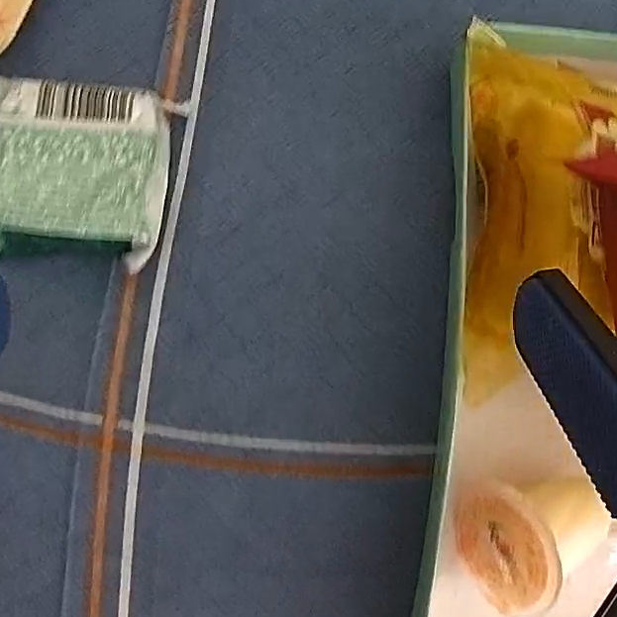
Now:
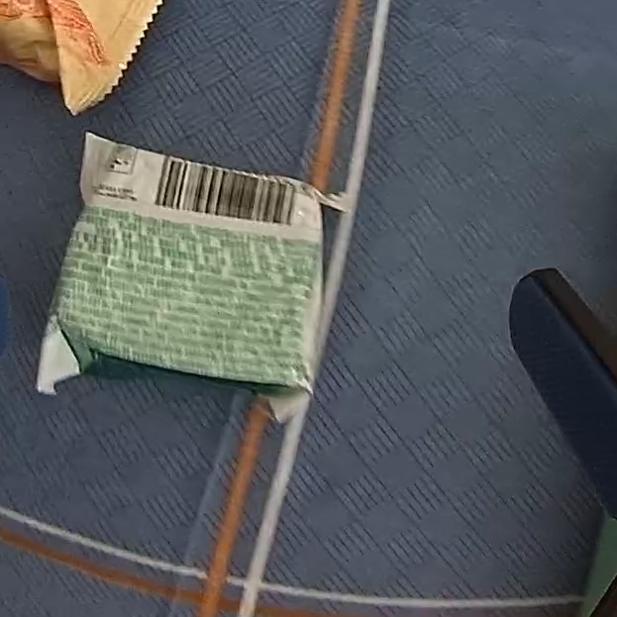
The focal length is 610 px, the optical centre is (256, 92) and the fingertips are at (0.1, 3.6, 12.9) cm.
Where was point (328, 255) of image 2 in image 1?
[178, 149]
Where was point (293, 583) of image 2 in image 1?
[169, 425]
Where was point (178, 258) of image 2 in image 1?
[52, 153]
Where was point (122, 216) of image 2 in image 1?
[13, 128]
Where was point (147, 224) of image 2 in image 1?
[30, 131]
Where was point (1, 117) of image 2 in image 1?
out of view
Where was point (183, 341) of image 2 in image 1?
[57, 211]
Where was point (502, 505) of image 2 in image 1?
[339, 350]
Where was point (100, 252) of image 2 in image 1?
out of view
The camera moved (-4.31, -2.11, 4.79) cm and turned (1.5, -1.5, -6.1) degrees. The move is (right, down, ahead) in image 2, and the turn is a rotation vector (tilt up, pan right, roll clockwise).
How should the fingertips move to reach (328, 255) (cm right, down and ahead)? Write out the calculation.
Same point in image 1: (178, 149)
Lens distortion: small
Without the rotation = (178, 149) rotated by (-1.5, 1.5, 6.1) degrees = (188, 157)
Shift in x = 188 - 328 = -140 px
Pixels from centre = 188 - 256 = -68 px
Depth = (focal length * move right - pixels from centre * move ahead) / shift = (610 * (-4.31) - (-68) * 4.79) / (-140) = (-2629.1 - (-325.72)) / (-140) = -2303.38 / (-140) = 16.5 cm
Right of the camera = (x - centre x) * depth / focal length = (328 - 256) * 16.5 / 610 = 1.9 cm
Down from the camera = (y - centre y) * depth / focal length = (255 - 92) * 16.5 / 610 = 4.4 cm
From the fingertips = (right, down, depth) - fingertips = (1.9, 4.4, 16.5) - (0.1, 3.6, 12.9) = (1.8, 0.8, 3.6) cm
If I closed now, would that point be between the fingertips? no
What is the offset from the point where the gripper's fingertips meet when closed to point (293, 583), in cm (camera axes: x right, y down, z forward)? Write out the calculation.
Same point in image 1: (169, 425)
Lens distortion: too large to triangulate
Depth ≈ 11.8 cm
Right of the camera ≈ 0.9 cm
Down from the camera ≈ 12.5 cm
From the fingertips = (right, down, depth) - fingertips = (0.9, 12.5, 11.8) - (0.1, 3.6, 12.9) = (0.8, 8.9, -1.1) cm
If I closed now, would that point be between the fingertips? no
